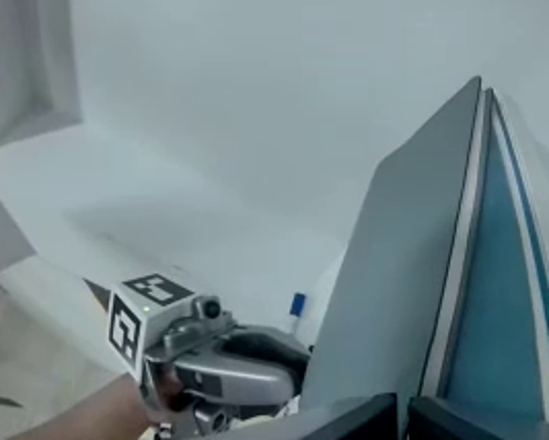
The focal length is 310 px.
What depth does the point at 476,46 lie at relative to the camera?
11.88 inches

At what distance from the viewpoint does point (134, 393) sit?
0.886ft

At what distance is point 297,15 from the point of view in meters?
0.373

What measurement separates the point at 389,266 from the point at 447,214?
46mm

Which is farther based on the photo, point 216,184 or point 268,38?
point 216,184

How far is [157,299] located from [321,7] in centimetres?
36.8

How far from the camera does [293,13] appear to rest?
37.3 centimetres

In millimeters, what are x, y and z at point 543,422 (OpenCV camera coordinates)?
(74, 62, 56)

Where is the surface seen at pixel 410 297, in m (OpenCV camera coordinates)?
(0.060, 0.036, 0.129)

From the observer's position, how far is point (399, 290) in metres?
0.139

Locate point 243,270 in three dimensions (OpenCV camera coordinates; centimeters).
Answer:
(-6.0, 9.4, 61.2)

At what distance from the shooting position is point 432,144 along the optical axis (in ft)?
0.550

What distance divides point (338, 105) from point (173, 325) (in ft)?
1.166

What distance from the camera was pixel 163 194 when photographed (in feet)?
2.132

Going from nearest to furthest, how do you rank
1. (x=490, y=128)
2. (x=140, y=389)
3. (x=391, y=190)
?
(x=490, y=128), (x=391, y=190), (x=140, y=389)

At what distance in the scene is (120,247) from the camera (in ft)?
1.987

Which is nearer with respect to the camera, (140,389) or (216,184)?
(140,389)

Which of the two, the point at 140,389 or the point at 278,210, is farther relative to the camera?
the point at 278,210

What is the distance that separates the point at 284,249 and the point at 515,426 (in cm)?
59.8

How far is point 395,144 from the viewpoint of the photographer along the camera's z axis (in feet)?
1.496

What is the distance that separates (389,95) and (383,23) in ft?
0.328

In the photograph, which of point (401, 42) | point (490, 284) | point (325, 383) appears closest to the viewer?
point (490, 284)

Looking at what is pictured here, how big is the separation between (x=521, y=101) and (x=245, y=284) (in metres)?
0.550
